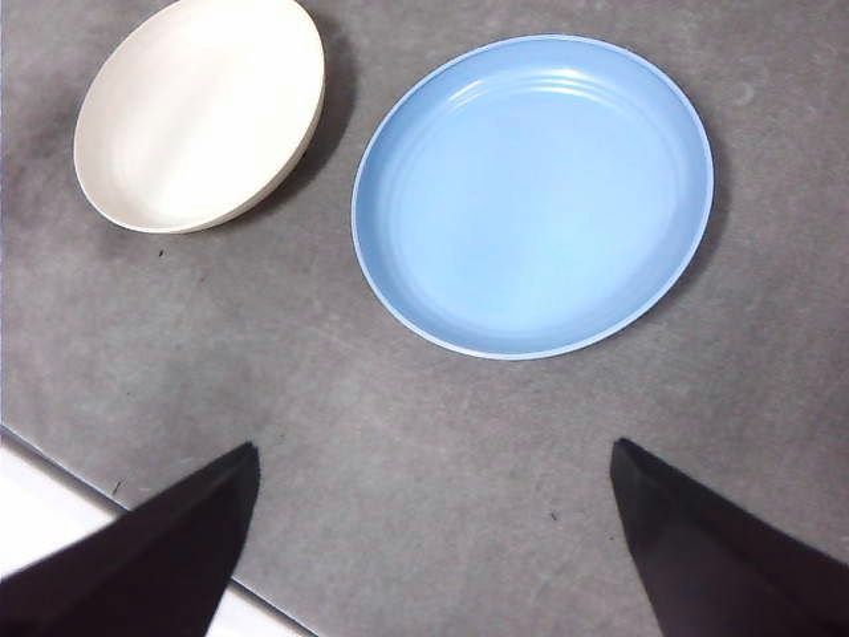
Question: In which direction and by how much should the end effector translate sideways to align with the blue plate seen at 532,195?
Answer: Looks like 58 millimeters to the right.

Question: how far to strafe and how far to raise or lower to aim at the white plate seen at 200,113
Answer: That's 173 millimeters to the left and 51 millimeters up.

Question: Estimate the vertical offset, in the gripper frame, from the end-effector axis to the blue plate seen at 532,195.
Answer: Around 10 millimeters up, I think.

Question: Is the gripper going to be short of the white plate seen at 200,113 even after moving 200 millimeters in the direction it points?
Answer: yes

